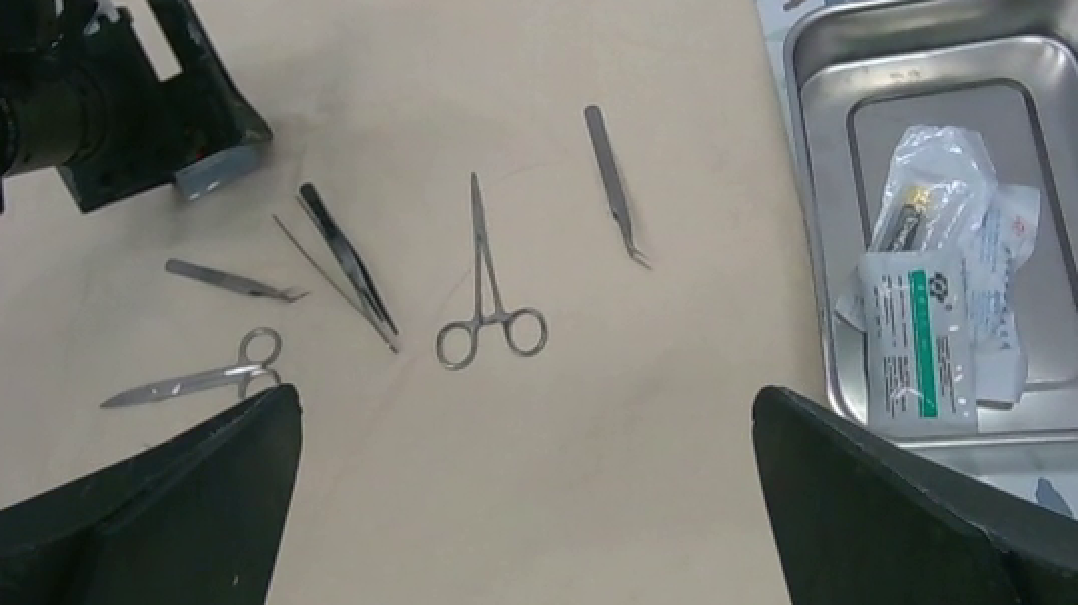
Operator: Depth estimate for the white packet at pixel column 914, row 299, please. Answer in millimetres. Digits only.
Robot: 382
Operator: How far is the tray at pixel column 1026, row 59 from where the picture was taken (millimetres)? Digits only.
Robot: 424
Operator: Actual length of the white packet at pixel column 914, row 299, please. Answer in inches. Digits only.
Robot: 3.5
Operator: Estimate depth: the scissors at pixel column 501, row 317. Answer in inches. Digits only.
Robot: 18.0
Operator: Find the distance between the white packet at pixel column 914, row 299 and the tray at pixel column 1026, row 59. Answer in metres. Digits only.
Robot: 0.161
